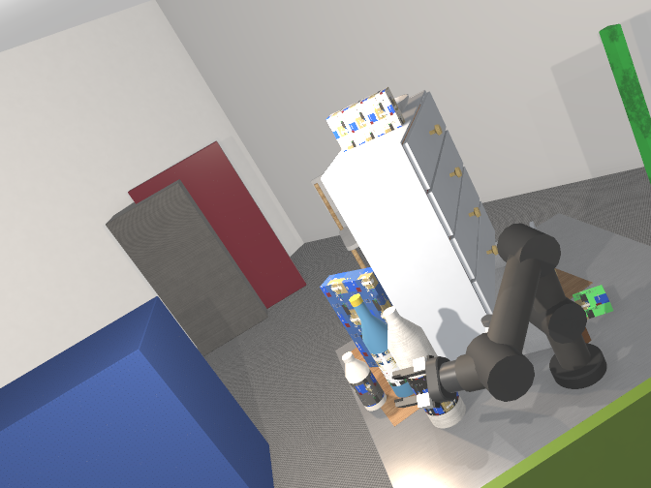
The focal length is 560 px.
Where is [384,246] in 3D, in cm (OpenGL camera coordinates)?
(13.4, -0.5, -126.6)

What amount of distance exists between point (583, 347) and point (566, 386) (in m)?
0.095

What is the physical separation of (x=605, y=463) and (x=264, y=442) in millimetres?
2299

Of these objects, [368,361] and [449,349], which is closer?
[449,349]

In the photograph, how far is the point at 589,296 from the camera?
1333mm

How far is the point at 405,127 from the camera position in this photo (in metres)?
1.246

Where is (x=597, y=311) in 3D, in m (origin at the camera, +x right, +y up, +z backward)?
(0.655, -0.162, -1.297)

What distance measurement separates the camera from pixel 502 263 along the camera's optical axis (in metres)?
1.710

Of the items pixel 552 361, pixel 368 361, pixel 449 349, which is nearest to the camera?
pixel 552 361

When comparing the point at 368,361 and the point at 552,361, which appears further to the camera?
the point at 368,361

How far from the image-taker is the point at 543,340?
50.50 inches

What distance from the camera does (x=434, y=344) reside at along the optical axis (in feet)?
4.456

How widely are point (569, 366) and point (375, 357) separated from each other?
1.525 feet

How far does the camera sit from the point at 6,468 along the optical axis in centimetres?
206.7

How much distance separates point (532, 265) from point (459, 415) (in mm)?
422

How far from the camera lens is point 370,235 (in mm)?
1262

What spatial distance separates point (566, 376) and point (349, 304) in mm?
595

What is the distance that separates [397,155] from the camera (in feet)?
3.787

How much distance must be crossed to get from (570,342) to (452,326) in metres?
0.291

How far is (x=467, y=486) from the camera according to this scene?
42.67 inches

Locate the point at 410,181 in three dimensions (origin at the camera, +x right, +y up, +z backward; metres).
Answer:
(0.181, 0.133, -1.174)

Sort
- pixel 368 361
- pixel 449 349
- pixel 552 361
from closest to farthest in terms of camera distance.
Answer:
pixel 552 361, pixel 449 349, pixel 368 361
